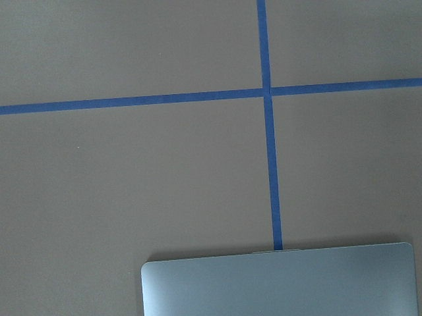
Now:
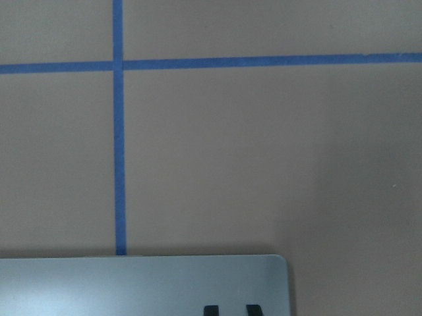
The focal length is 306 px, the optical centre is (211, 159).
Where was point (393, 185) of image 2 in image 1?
out of view
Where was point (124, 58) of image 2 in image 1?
[271, 86]
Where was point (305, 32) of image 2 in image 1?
out of view
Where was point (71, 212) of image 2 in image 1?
[234, 217]
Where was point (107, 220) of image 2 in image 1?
[265, 222]
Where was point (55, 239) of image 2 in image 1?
[222, 239]
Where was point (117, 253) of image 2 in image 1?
[274, 248]
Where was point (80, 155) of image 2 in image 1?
[238, 169]
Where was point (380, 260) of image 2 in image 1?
out of view
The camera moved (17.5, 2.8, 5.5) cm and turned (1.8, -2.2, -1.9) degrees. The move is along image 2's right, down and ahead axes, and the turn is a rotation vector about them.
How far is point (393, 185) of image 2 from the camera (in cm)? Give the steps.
Match in image 1: out of view, so can't triangulate
Estimated depth ≈ 29.0 cm
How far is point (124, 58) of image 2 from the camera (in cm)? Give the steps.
Match in image 1: (271, 86)
Lens distortion: small
Without the rotation = (271, 86) rotated by (-1.8, 2.2, 1.9) degrees = (285, 98)
Shift in x = 285 − 124 = 161 px
Pixels from centre = 285 − 211 = 74 px
Depth = (focal length × move right − pixels from centre × move ahead) ÷ shift = (306 × 17.5 − 74 × 5.5) ÷ 161 = (5355 − 407) ÷ 161 = 4948 ÷ 161 = 30.7 cm
